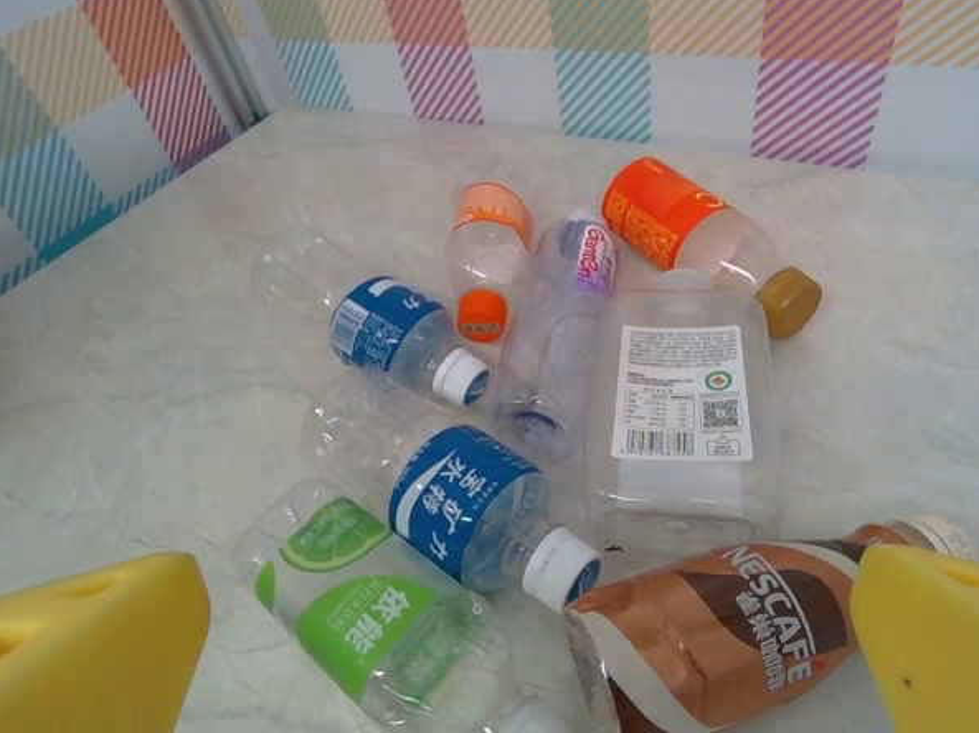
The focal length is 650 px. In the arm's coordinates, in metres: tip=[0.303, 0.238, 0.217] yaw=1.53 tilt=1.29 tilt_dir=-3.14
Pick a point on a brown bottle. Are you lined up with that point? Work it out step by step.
Brown bottle: pixel (707, 641)
Going straight down, the gripper lands: below the image
Offset right in the image ~ 0.041 m
Offset up in the image ~ 0.048 m
Image right, in the arm's axes = (cos(yaw), sin(yaw)) = (cos(1.53), sin(1.53)) = (0.041, 0.999)
Image up, in the arm's axes = (-sin(yaw), cos(yaw)) = (-0.999, 0.041)
Move = offset right * image right + offset up * image up = 0.041 * (0.041, 0.999) + 0.048 * (-0.999, 0.041) = (-0.046, 0.043) m
New position = tip + move = (0.303, 0.238) + (-0.046, 0.043) = (0.257, 0.281) m
Length of the move = sqrt((-0.046)**2 + 0.043**2) = 0.063 m
Lined up (within 0.02 m)? 0.063 >= 0.02, so no
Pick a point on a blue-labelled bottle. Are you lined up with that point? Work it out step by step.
Blue-labelled bottle: pixel (387, 327)
Going straight down, the gripper lands: below the image
Offset right in the image ~ -0.100 m
Offset up in the image ~ 0.231 m
Image right, in the arm's axes = (cos(yaw), sin(yaw)) = (cos(1.53), sin(1.53)) = (0.041, 0.999)
Image up, in the arm's axes = (-sin(yaw), cos(yaw)) = (-0.999, 0.041)
Move = offset right * image right + offset up * image up = -0.100 * (0.041, 0.999) + 0.231 * (-0.999, 0.041) = (-0.235, -0.090) m
New position = tip + move = (0.303, 0.238) + (-0.235, -0.090) = (0.068, 0.148) m
Length of the move = sqrt((-0.235)**2 + (-0.090)**2) = 0.252 m
Lined up (within 0.02 m)? 0.252 >= 0.02, so no
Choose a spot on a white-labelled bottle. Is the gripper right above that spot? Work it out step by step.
White-labelled bottle: pixel (405, 641)
Going straight down, the gripper lands: below the image
Offset right in the image ~ -0.067 m
Offset up in the image ~ 0.056 m
Image right, in the arm's axes = (cos(yaw), sin(yaw)) = (cos(1.53), sin(1.53)) = (0.041, 0.999)
Image up, in the arm's axes = (-sin(yaw), cos(yaw)) = (-0.999, 0.041)
Move = offset right * image right + offset up * image up = -0.067 * (0.041, 0.999) + 0.056 * (-0.999, 0.041) = (-0.059, -0.065) m
New position = tip + move = (0.303, 0.238) + (-0.059, -0.065) = (0.244, 0.173) m
Length of the move = sqrt((-0.059)**2 + (-0.065)**2) = 0.088 m
Lined up (within 0.02 m)? 0.088 >= 0.02, so no
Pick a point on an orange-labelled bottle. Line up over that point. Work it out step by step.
Orange-labelled bottle: pixel (677, 222)
Going straight down, the gripper lands: below the image
Offset right in the image ~ 0.075 m
Offset up in the image ~ 0.297 m
Image right, in the arm's axes = (cos(yaw), sin(yaw)) = (cos(1.53), sin(1.53)) = (0.041, 0.999)
Image up, in the arm's axes = (-sin(yaw), cos(yaw)) = (-0.999, 0.041)
Move = offset right * image right + offset up * image up = 0.075 * (0.041, 0.999) + 0.297 * (-0.999, 0.041) = (-0.294, 0.087) m
New position = tip + move = (0.303, 0.238) + (-0.294, 0.087) = (0.009, 0.325) m
Length of the move = sqrt((-0.294)**2 + 0.087**2) = 0.307 m
Lined up already (within 0.02 m)? 0.307 >= 0.02, so no
